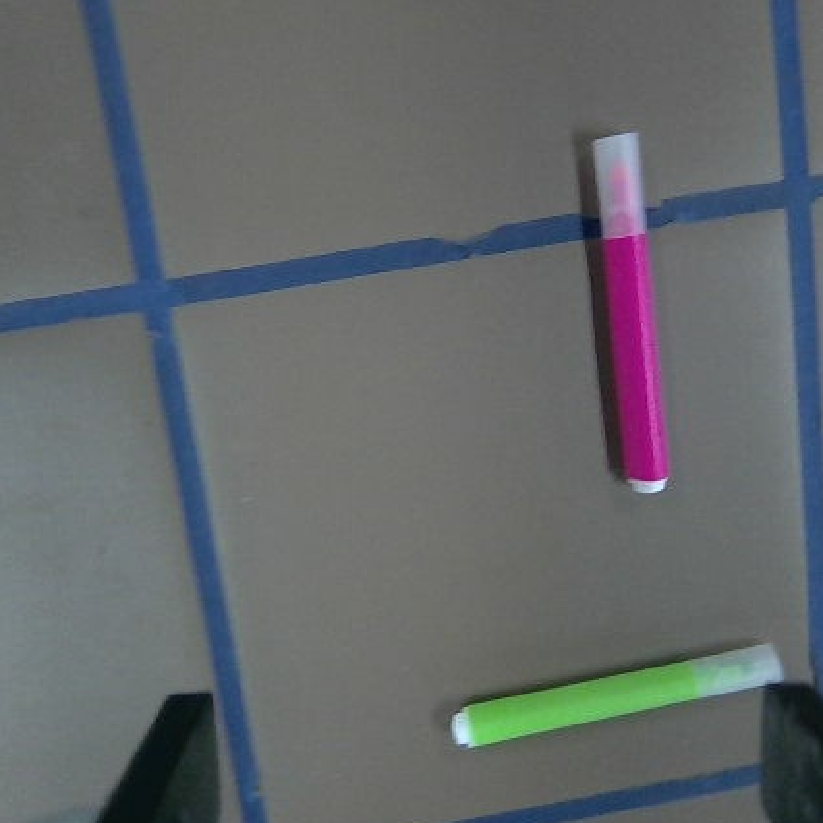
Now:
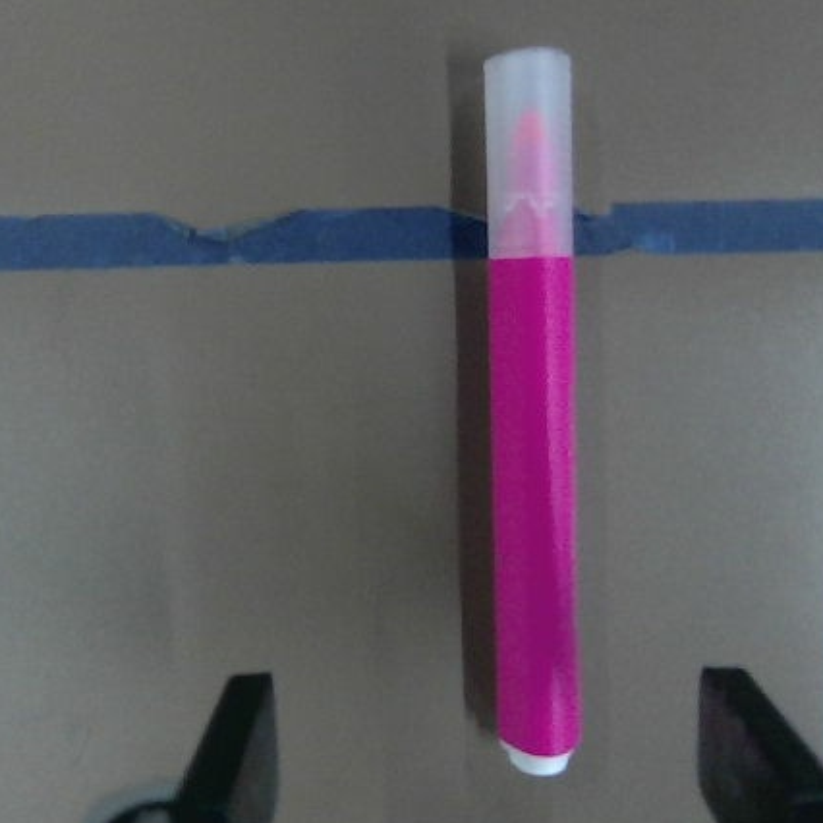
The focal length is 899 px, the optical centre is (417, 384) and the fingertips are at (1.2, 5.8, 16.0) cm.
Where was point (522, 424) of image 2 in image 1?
[627, 319]
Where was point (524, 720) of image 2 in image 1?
[640, 464]
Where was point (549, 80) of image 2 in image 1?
[628, 148]
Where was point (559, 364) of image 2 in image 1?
[645, 288]
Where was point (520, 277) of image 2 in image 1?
[620, 246]
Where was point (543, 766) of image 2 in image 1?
[652, 487]
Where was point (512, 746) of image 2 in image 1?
[635, 479]
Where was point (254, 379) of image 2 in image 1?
[488, 316]
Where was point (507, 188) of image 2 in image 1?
[610, 204]
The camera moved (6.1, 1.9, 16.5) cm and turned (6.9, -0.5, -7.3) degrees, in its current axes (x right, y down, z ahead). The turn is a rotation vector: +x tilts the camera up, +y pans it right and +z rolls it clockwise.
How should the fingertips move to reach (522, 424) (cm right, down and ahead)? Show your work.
Match in image 1: (627, 319)
Lens distortion: small
With the camera's turn undone = (627, 319) rotated by (-6.9, 0.5, 7.3) degrees = (635, 455)
Parallax in x = 635 - 522 = 113 px
Pixels from centre = 635 - 417 = 218 px
Depth = (focal length * move right - pixels from centre * move ahead) / parallax = (899 * 6.1 - 218 * 16.5) / 113 = (5483.9 - 3597) / 113 = 1886.9 / 113 = 16.7 cm
Right of the camera = (x - centre x) * depth / focal length = (522 - 417) * 16.7 / 899 = 2.0 cm
Down from the camera = (y - centre y) * depth / focal length = (424 - 384) * 16.7 / 899 = 0.7 cm
Offset = (right, down, depth) - fingertips = (2.0, 0.7, 16.7) - (1.2, 5.8, 16.0) = (0.8, -5.1, 0.7) cm
Is that point where the fingertips would close? no
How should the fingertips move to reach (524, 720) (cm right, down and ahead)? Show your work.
Match in image 1: (640, 464)
Lens distortion: small
With the camera's turn undone = (640, 464) rotated by (-6.9, 0.5, 7.3) degrees = (634, 604)
Parallax in y = 604 - 720 = -116 px
Pixels from centre = 604 - 384 = 220 px
Depth = (focal length * move down - pixels from centre * move ahead) / parallax = (899 * 1.9 - 220 * 16.5) / (-116) = (1708.1 - 3630) / (-116) = -1921.9 / (-116) = 16.6 cm
Right of the camera = (x - centre x) * depth / focal length = (524 - 417) * 16.6 / 899 = 2.0 cm
Down from the camera = (y - centre y) * depth / focal length = (720 - 384) * 16.6 / 899 = 6.2 cm
Offset = (right, down, depth) - fingertips = (2.0, 6.2, 16.6) - (1.2, 5.8, 16.0) = (0.8, 0.4, 0.6) cm
Is that point where the fingertips would close? maybe
